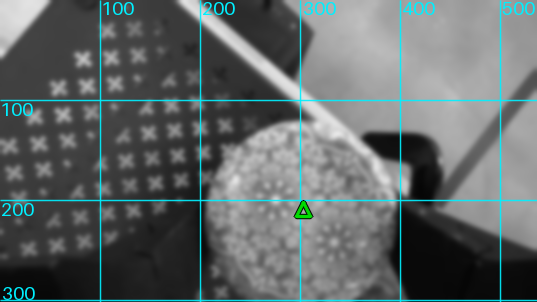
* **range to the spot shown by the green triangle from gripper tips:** 1 inch
